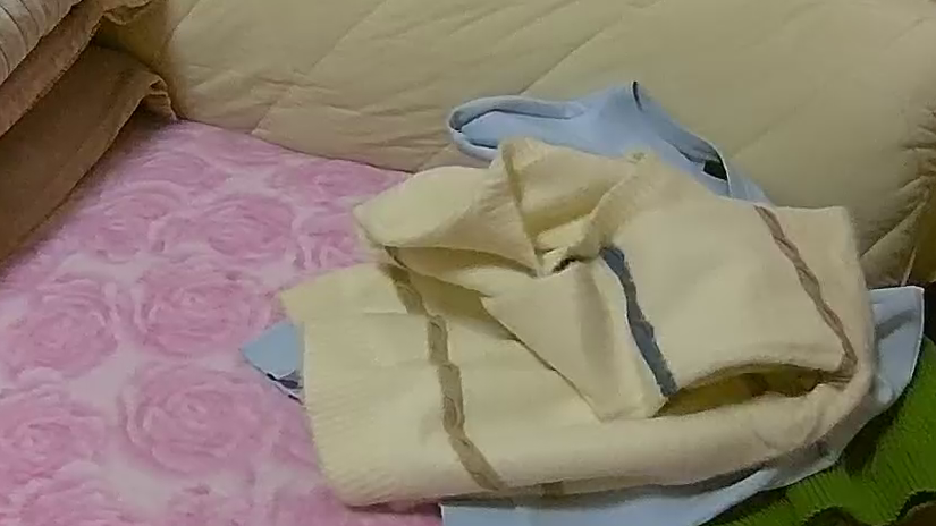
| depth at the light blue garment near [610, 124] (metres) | 0.716 |
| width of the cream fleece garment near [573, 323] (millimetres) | 249 |
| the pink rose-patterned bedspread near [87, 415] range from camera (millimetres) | 685 |
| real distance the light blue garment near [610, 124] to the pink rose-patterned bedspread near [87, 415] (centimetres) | 52.0 |
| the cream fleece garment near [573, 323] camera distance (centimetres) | 59.9 |
